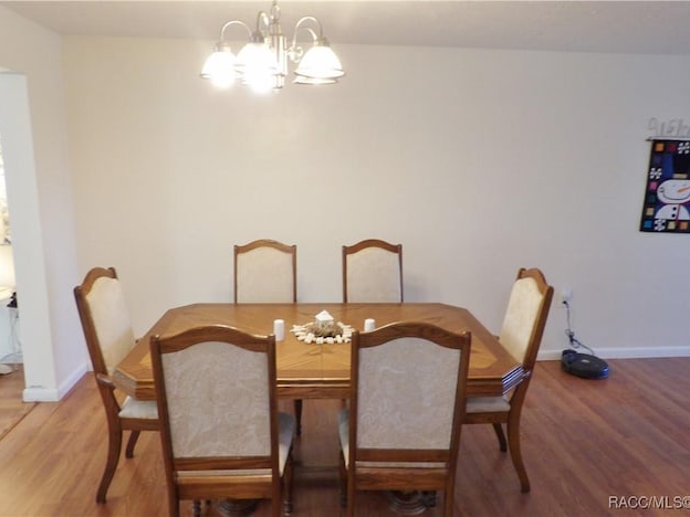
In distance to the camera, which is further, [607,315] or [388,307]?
[607,315]

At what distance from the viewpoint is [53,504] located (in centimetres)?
216

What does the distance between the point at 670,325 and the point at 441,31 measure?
2.97 m

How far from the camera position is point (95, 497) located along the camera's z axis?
2.19 m

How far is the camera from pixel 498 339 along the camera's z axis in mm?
2494

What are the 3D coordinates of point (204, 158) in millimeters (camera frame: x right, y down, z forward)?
(-980, -696, 3365)

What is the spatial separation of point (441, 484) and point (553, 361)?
96.1 inches

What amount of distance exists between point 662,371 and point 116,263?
162 inches

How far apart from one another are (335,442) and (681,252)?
3.11 m

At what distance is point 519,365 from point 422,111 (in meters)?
2.06

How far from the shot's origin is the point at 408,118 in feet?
11.3

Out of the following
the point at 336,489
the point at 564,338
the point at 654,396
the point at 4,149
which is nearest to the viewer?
the point at 336,489

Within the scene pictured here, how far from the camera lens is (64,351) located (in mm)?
3203

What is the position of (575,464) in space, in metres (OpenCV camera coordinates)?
(1.20, 1.07, 2.52)

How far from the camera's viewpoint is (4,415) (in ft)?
9.47

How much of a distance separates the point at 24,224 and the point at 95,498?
5.46 ft

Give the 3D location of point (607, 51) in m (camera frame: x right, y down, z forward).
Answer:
(1.84, -1.45, 3.40)

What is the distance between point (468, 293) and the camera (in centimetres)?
371

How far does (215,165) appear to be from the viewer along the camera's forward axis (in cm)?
338

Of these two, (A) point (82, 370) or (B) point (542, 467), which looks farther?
(A) point (82, 370)

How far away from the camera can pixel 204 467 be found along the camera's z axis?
1.69 meters

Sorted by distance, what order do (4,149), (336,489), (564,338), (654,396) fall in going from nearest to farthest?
(336,489), (4,149), (654,396), (564,338)
